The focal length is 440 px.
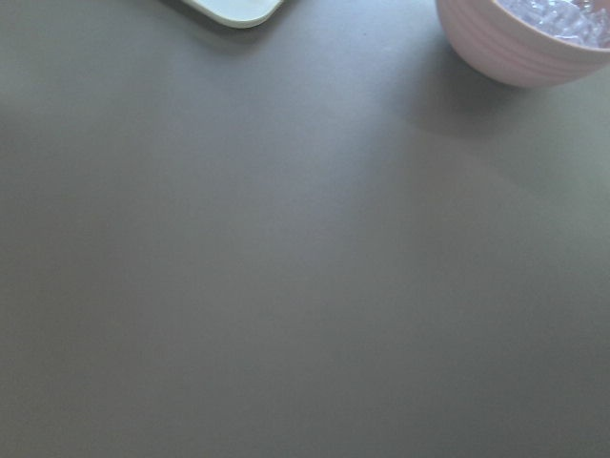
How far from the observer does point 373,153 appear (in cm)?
37.7

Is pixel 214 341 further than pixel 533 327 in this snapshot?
No

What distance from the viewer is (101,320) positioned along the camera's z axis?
0.293 m

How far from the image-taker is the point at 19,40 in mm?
350

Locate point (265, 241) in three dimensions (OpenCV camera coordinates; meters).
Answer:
(-0.030, 0.008, 0.332)

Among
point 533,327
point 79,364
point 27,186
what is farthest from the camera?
point 533,327

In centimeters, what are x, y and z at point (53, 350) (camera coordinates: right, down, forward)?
(-16.1, 7.6, 28.3)

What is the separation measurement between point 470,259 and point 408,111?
14.1 centimetres

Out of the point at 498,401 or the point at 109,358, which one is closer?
the point at 109,358

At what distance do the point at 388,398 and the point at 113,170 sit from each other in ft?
0.847

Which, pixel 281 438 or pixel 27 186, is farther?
pixel 27 186

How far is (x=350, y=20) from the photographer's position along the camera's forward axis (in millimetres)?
414

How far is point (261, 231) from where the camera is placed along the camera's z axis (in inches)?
13.16

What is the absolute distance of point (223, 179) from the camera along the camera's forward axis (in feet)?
1.124

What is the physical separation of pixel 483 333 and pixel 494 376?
0.032 metres

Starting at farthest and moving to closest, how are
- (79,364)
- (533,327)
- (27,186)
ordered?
(533,327), (27,186), (79,364)

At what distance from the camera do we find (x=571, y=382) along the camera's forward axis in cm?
34.1

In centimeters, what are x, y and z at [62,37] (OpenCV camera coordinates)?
(-19.7, -15.7, 35.8)

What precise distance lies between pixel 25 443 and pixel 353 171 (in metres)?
0.292

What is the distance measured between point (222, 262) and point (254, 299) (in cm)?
3.5

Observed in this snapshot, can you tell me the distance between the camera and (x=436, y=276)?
1.144ft

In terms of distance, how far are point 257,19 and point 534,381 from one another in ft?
1.228

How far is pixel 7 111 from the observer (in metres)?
0.328
